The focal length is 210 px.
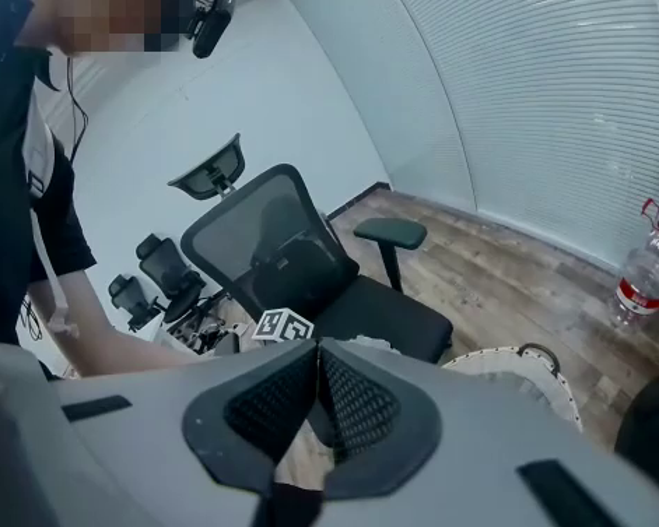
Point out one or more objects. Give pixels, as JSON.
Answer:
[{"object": "bottle", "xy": [638, 280]}]

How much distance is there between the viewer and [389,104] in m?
1.368

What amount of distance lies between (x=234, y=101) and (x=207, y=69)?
0.445 meters

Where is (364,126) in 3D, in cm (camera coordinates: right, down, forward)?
(37.7, -142.2, 192.2)

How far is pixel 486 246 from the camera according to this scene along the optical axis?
3.801 ft

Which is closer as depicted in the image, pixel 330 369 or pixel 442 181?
pixel 330 369

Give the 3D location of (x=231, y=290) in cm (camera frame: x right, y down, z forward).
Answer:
(-37.8, 10.8, 77.6)

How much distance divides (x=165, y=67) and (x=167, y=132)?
26.62 inches

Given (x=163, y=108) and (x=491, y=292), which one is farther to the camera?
(x=163, y=108)

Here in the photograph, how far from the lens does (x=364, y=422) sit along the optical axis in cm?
7.5

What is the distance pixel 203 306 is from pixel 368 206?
2200mm

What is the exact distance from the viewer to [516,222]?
3.502 ft

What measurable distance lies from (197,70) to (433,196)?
100.13 inches

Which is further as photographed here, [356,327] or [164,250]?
[164,250]

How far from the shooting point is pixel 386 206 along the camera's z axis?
2080 mm

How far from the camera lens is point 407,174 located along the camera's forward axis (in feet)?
6.014

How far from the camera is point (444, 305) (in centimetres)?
107.4

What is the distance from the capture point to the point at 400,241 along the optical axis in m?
0.492
